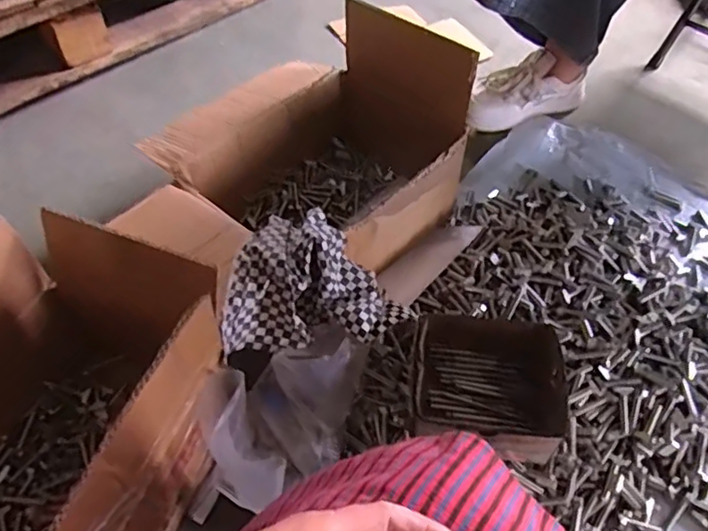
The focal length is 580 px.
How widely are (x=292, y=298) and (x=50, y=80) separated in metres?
0.821

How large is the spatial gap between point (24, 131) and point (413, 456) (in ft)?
3.379

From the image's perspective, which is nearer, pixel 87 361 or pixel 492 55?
pixel 87 361

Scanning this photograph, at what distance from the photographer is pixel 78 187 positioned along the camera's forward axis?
3.459ft

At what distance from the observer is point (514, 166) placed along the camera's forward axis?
1052 millimetres

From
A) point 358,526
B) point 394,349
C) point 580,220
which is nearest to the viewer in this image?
point 358,526

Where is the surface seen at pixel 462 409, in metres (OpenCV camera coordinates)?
(0.123, 0.164, 0.663)

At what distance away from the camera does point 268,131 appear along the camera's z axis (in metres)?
0.882

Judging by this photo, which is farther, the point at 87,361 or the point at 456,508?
the point at 87,361

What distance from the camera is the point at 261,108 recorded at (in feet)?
2.825

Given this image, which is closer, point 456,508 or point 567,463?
point 456,508

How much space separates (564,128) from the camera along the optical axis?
43.95 inches

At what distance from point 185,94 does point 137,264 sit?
683 millimetres

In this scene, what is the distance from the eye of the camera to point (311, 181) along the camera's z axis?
3.051 ft

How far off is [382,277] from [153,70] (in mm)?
727

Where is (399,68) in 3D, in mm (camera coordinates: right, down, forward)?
(72, -317, 936)

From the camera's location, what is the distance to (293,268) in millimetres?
655

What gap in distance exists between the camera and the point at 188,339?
1.755 feet

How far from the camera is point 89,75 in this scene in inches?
45.74

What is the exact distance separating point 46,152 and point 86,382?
0.509 metres

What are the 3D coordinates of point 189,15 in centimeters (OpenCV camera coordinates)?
(-35.9, -54.6, 127.4)

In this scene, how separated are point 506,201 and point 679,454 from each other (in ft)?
1.504

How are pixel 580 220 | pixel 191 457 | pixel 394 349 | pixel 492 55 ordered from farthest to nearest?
pixel 492 55, pixel 580 220, pixel 394 349, pixel 191 457
